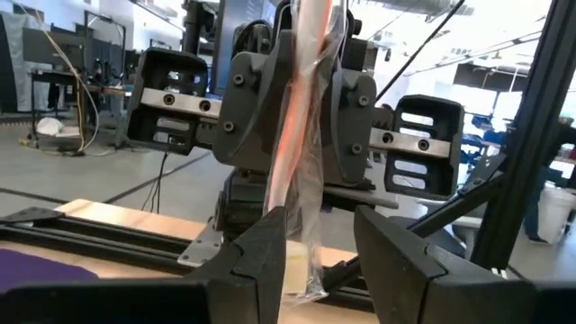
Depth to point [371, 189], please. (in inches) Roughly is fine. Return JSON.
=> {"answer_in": 32}
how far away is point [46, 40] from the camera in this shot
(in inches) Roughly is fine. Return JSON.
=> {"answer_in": 140}
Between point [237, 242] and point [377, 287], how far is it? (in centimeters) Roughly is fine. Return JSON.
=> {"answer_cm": 4}
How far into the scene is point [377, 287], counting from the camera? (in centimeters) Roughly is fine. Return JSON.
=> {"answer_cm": 8}
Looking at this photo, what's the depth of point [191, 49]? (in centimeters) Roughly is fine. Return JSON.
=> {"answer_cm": 95}
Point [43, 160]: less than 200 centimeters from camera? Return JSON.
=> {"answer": false}
